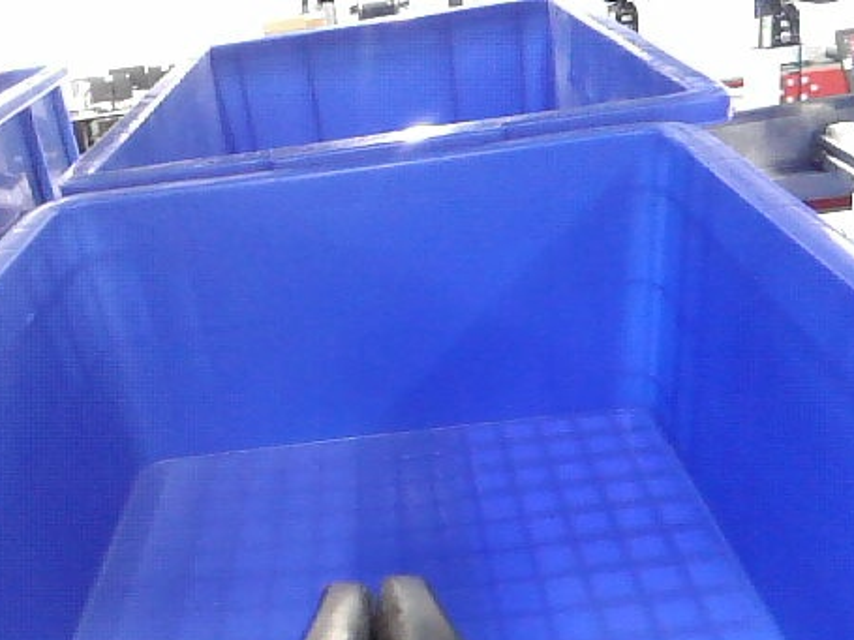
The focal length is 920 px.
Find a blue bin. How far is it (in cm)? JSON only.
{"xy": [329, 98], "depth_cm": 90.0}
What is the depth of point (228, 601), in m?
0.421
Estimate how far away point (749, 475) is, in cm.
38.1
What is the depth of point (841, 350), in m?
0.293
